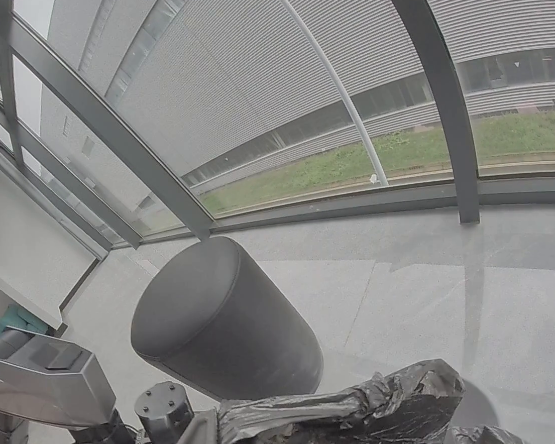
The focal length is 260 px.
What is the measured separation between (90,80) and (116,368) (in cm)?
161.3

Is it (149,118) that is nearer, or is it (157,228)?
(149,118)

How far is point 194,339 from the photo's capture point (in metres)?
0.383

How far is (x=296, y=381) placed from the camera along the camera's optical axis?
1.757 feet

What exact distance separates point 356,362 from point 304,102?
2.573 feet

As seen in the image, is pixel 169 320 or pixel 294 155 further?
pixel 294 155

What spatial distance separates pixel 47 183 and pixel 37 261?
3.528ft

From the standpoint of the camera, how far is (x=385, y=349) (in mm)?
603

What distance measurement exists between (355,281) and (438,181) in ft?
1.414

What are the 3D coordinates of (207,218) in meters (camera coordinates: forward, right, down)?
(1.573, -0.426, -0.026)

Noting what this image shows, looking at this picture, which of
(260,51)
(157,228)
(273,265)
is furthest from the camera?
(157,228)

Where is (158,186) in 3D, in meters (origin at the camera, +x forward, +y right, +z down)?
(1.373, -0.653, -0.217)

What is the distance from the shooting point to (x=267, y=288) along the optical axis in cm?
48.5

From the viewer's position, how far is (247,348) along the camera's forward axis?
1.416 feet

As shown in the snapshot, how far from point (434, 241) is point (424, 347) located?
1.105ft

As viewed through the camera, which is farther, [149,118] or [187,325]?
[149,118]

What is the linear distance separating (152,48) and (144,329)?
1.020m

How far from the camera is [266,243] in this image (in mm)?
1259

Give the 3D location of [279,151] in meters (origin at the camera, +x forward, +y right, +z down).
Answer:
(1.048, 0.011, -0.278)

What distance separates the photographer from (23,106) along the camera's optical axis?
59.64 inches

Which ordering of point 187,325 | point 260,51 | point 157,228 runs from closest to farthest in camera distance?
point 187,325, point 260,51, point 157,228

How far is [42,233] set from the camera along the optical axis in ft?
8.691

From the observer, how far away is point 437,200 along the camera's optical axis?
2.686 ft
